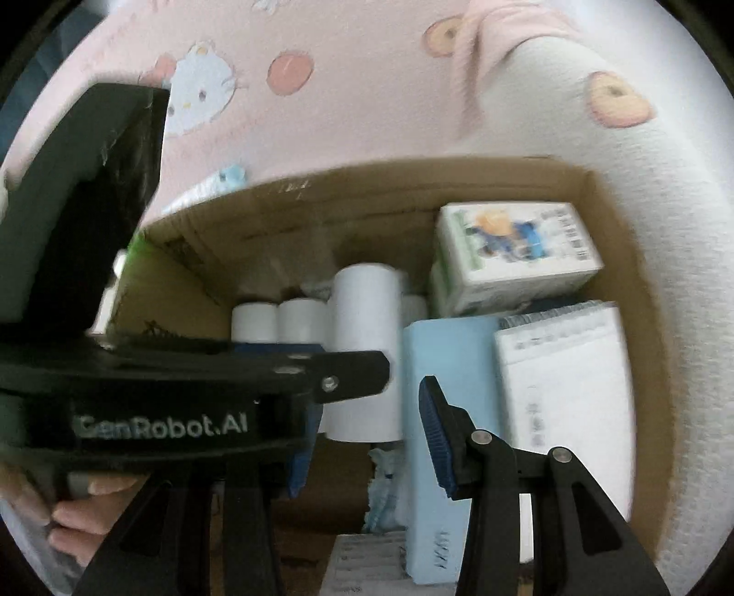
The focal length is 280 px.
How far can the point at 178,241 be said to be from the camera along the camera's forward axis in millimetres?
150

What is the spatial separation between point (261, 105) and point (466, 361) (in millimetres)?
419

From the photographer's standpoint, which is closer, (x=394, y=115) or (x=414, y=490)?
(x=414, y=490)

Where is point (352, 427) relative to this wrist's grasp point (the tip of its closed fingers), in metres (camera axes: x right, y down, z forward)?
(-0.010, 0.028, 0.016)

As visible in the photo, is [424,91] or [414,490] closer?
[414,490]

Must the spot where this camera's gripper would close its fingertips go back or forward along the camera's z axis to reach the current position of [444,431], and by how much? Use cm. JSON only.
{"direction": "back", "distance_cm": 5.0}

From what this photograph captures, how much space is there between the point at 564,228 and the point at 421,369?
0.11 meters

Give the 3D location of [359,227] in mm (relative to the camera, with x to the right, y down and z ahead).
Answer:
(-5, -47, 158)

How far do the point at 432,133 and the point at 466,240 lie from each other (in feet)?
0.90

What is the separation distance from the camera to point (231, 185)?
356mm

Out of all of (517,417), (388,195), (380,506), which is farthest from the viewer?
(380,506)

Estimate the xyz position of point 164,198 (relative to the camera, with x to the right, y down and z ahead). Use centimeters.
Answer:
(-37.0, -20.2, 38.7)

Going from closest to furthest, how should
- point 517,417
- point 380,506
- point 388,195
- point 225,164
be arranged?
point 517,417 → point 388,195 → point 380,506 → point 225,164

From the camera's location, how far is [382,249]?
0.18 metres

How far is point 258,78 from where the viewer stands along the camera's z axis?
27.2 cm

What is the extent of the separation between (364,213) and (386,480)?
17.5cm

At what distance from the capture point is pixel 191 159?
13.79 inches

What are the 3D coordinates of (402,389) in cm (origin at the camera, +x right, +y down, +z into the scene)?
(1.9, 4.5, 15.2)

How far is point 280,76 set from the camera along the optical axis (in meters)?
0.28

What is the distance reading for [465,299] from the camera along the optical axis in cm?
13.6

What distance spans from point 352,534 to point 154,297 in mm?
222

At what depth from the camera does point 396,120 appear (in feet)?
1.03

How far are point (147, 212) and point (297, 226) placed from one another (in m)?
0.47

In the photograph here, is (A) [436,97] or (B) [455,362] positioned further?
(A) [436,97]

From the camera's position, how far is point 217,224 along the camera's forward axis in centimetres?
14.4

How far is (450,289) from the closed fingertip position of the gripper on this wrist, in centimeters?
6.5

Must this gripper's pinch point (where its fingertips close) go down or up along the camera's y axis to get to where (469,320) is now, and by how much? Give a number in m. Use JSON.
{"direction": "up", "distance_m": 0.031}
